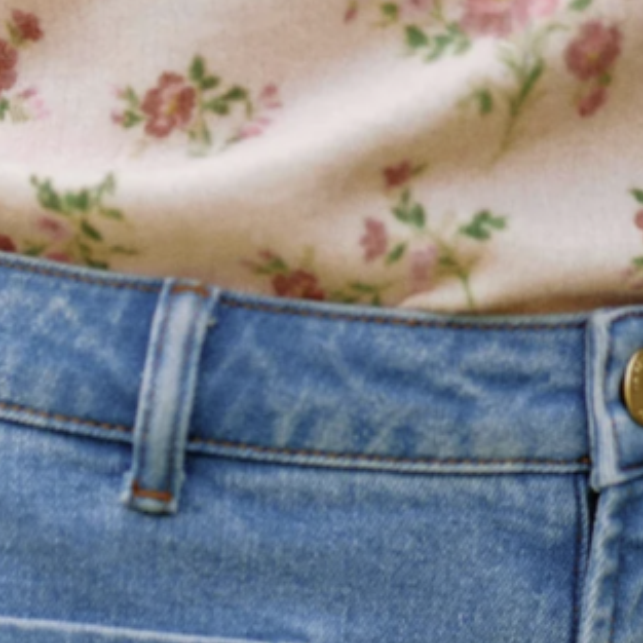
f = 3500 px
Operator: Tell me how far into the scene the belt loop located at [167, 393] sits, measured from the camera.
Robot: 847 millimetres.
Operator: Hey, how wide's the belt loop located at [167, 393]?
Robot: 12 millimetres.
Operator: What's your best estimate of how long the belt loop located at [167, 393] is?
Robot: 58 millimetres.
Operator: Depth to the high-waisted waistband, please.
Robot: 854 millimetres.
